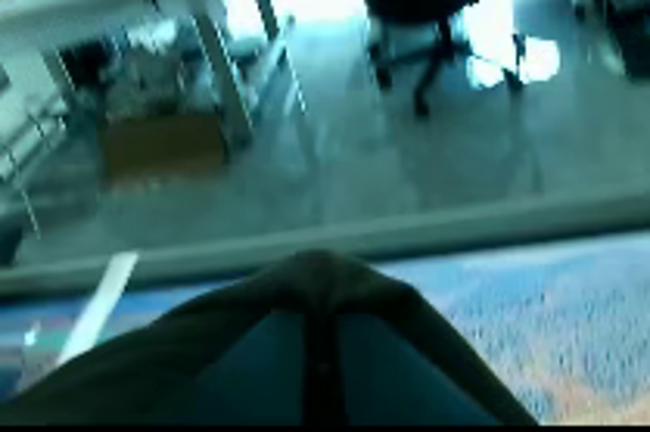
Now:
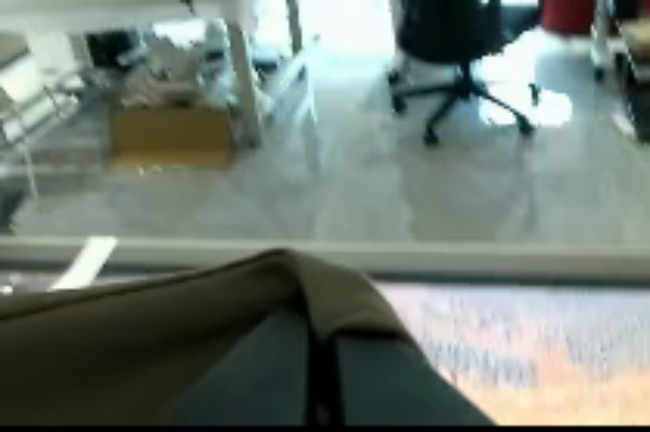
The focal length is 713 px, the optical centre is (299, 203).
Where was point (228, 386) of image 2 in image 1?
on the gripper
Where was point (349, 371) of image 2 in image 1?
on the gripper
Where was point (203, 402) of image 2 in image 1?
on the gripper
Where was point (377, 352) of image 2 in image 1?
on the gripper
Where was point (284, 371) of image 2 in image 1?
on the gripper
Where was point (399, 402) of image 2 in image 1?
on the gripper
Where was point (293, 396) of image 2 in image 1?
on the gripper
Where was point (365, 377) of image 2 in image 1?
on the gripper
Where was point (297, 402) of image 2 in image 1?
on the gripper
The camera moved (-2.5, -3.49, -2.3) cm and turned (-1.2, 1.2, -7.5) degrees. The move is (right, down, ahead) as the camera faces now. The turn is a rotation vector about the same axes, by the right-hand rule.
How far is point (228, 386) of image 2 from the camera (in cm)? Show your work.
In image 1: it moves with the camera, so can't triangulate
Depth ≈ 11.3 cm
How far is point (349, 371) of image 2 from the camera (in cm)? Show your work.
In image 1: it moves with the camera, so can't triangulate
Depth ≈ 12.0 cm
